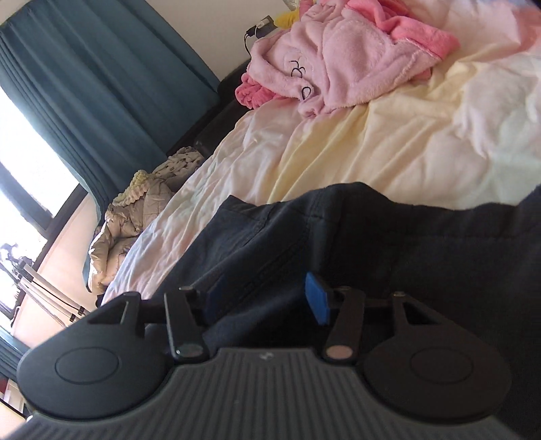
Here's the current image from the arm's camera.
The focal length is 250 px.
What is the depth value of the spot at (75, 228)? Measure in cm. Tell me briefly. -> Looking through the camera, the spot at (75, 228) is about 121.3 cm away.
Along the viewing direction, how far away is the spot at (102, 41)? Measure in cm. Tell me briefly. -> Along the camera's viewing axis, the spot at (102, 41) is 107.0 cm out.
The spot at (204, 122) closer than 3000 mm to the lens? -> Yes
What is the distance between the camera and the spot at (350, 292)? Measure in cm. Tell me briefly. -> Seen from the camera, the spot at (350, 292) lies at a depth of 9.0 cm.
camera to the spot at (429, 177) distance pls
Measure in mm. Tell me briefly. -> The depth of the spot at (429, 177) is 173 mm.
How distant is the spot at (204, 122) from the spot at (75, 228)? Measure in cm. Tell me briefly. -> Measured point to point, the spot at (75, 228) and the spot at (204, 122) are 106.7 cm apart.
